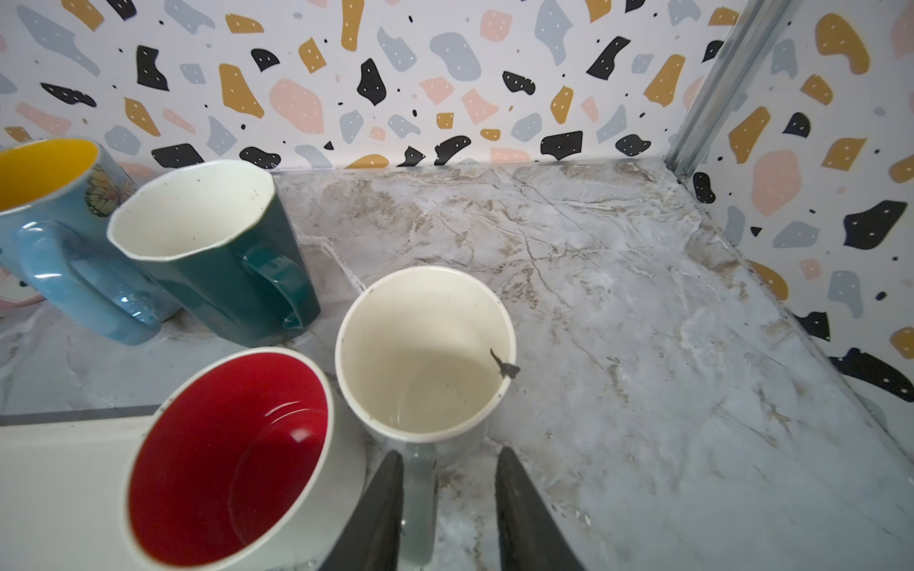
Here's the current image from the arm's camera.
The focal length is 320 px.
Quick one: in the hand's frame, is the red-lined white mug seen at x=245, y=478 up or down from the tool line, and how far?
0.099 metres down
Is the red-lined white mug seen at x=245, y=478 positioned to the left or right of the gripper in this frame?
Left
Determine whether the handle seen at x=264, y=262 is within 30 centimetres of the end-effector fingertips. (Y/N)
Y
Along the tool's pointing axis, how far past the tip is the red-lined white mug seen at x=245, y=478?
0.063 metres
